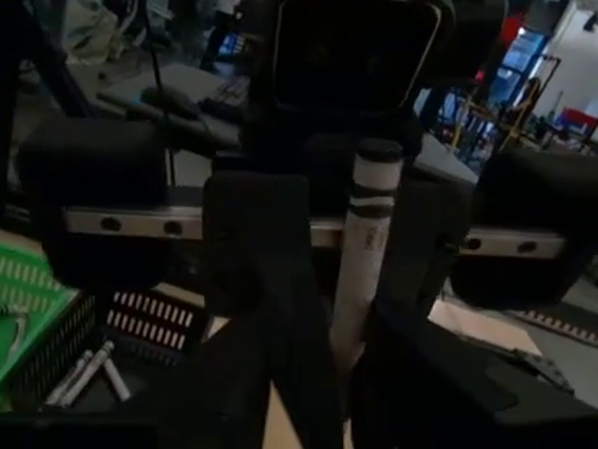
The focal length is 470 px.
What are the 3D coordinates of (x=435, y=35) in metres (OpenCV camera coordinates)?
(0.039, -0.055, 0.139)

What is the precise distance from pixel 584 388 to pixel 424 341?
2.846m

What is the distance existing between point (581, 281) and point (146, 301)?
4294mm

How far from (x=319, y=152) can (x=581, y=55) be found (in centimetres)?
534.5

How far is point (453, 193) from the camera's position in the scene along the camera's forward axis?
5.53 inches

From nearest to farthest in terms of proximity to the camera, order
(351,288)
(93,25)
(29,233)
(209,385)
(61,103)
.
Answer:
(209,385), (351,288), (61,103), (29,233), (93,25)

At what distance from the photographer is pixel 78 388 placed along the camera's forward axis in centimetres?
34.9

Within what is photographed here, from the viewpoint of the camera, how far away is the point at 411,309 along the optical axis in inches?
3.92

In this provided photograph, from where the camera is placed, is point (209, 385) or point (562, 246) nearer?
point (209, 385)

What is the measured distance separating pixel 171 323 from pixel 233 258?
0.319m

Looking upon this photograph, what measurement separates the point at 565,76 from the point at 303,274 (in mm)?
5354

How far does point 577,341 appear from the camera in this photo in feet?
9.550

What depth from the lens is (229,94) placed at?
1.057 m

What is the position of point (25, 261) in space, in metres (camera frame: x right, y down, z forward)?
(-0.238, 0.032, 0.395)

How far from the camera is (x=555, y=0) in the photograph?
454.6cm

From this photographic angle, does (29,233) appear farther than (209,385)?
Yes

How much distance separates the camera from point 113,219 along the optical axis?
0.146 meters

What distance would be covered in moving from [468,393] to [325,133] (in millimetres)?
116

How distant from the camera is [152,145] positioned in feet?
0.467

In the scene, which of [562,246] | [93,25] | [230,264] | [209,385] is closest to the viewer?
[209,385]

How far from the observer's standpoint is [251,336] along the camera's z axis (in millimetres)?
83

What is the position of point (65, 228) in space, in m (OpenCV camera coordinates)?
(-0.075, 0.001, 0.147)

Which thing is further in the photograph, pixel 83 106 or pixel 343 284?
pixel 83 106
